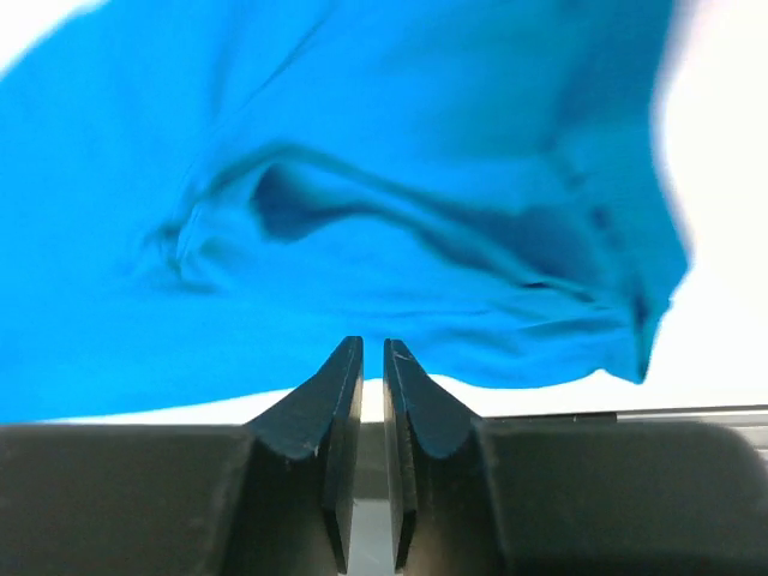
Along the line the hand is pointing, how far ahead of the fingertips does the blue cloth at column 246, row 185 lie?
Answer:
0.085 meters
does the gripper need to shift left to line up with the blue cloth
Answer:
yes
